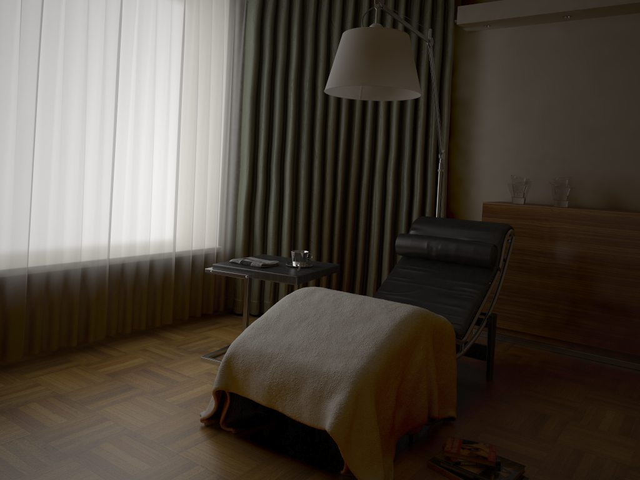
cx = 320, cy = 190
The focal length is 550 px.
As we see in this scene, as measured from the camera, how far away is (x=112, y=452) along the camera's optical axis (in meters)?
1.96

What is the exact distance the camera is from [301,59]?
3.92 meters

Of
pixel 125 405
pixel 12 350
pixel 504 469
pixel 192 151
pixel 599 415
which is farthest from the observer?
pixel 192 151

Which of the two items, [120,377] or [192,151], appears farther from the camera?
[192,151]

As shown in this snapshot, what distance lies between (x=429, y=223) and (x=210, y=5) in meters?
1.99

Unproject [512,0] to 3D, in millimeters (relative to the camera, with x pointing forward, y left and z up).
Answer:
(3784, -1322, 1303)

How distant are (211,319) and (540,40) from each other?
301 cm

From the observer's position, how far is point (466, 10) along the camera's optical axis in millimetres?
3972

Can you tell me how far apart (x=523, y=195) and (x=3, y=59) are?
3097 millimetres

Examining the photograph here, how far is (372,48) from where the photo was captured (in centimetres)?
239

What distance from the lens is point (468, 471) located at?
1877 millimetres

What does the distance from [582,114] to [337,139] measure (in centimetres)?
167

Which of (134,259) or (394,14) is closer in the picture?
(394,14)

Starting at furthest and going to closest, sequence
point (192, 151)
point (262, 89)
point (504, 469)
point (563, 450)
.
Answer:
point (262, 89)
point (192, 151)
point (563, 450)
point (504, 469)

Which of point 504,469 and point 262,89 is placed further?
point 262,89

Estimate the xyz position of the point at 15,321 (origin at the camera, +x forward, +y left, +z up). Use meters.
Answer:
(2.68, 1.48, -0.64)

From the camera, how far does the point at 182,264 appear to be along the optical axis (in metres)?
3.57

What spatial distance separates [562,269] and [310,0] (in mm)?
2435

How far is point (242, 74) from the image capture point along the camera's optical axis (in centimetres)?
389

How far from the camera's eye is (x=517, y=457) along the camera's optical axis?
208cm

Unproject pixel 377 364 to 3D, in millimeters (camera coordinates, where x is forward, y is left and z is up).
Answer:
(1898, -199, -597)

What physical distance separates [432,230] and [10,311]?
226 cm

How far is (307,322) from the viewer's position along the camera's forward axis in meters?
2.16
